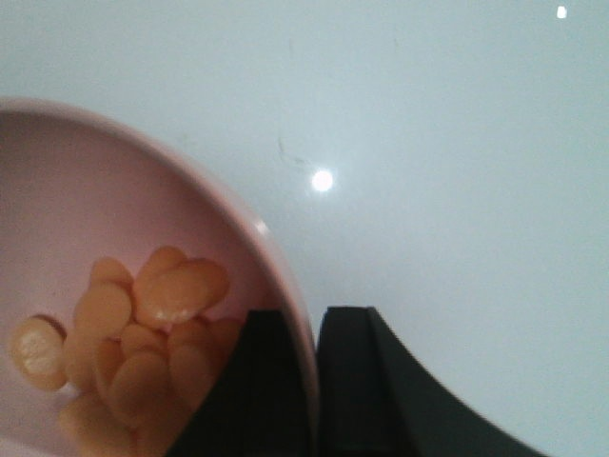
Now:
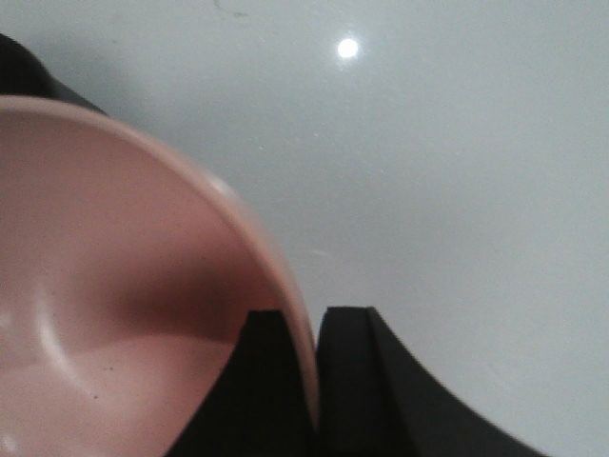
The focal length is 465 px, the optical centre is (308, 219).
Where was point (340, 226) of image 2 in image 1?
hidden
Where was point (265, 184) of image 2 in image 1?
hidden
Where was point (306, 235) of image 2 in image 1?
hidden
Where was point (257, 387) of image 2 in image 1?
on the gripper
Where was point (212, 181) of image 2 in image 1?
hidden
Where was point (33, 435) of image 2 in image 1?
out of view
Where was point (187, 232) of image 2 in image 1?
hidden
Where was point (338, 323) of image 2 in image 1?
on the gripper
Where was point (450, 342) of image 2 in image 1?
out of view
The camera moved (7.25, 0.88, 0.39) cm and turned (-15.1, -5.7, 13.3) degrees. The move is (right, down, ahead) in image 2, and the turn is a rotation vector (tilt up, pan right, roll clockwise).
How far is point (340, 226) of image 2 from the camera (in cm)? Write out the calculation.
Match in image 1: hidden, so can't triangulate
Depth by eye ≈ 28.0 cm
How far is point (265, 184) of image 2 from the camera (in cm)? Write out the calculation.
Match in image 1: hidden, so can't triangulate
Depth by eye ≈ 29.2 cm
